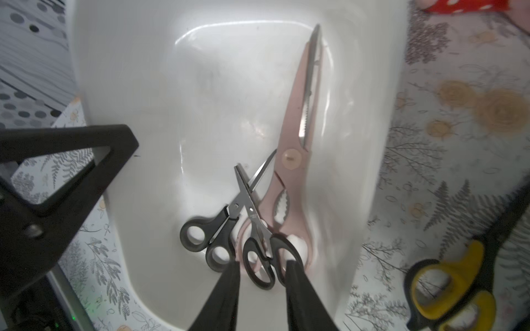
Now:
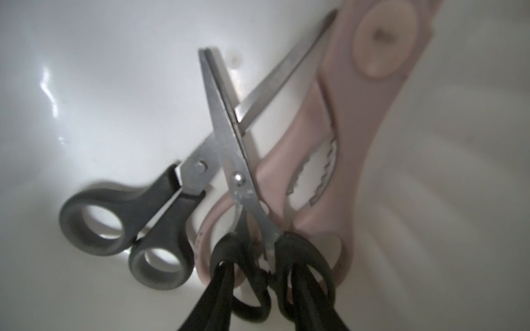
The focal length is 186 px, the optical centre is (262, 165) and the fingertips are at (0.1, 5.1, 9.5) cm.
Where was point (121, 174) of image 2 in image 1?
[204, 212]
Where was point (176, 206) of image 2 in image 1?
[227, 224]
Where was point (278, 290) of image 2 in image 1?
[275, 266]
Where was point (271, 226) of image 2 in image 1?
[267, 231]
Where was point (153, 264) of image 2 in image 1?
[217, 260]
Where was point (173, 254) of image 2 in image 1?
[225, 249]
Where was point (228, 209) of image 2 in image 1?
[248, 225]
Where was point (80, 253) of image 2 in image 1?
[186, 251]
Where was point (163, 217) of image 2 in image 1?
[221, 230]
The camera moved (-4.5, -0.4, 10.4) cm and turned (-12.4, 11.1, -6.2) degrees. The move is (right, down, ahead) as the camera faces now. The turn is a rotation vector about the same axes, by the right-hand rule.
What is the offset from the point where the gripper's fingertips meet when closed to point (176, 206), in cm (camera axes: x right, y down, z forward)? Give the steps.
In image 1: (227, 224)
Lens distortion: small, but non-square pixels can throw off triangulation
Depth by eye ≈ 8.7 cm
Right of the camera = (x − centre x) × depth ÷ focal length = (176 − 262) × 8.7 ÷ 186 = -4.0 cm
Down from the camera = (y − centre y) × depth ÷ focal length = (206 − 165) × 8.7 ÷ 186 = 1.9 cm
Offset = (right, down, depth) − fingertips = (-4.0, 1.9, 8.7) − (0.1, 5.1, 9.5) = (-4.1, -3.2, -0.8) cm
Is that point where the fingertips would close? no
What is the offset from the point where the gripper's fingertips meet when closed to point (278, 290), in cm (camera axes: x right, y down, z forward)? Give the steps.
In image 1: (275, 266)
Lens distortion: small
With the camera's turn undone = (275, 266) rotated by (12.4, -11.1, 6.2) degrees = (231, 218)
Parallax in y = 218 − 290 = -72 px
Pixels from centre = 218 − 165 = 53 px
Depth = (focal length × move down − pixels from centre × move ahead) ÷ parallax = (186 × (-0.4) − 53 × 10.4) ÷ (-72) = (-74.4 − 551.2) ÷ (-72) = -625.6 ÷ (-72) = 8.7 cm
Right of the camera ≈ 0.8 cm
Down from the camera ≈ 5.5 cm
Offset = (right, down, depth) − fingertips = (0.8, 5.5, 8.7) − (0.1, 5.1, 9.5) = (0.7, 0.4, -0.8) cm
Is that point where the fingertips would close? yes
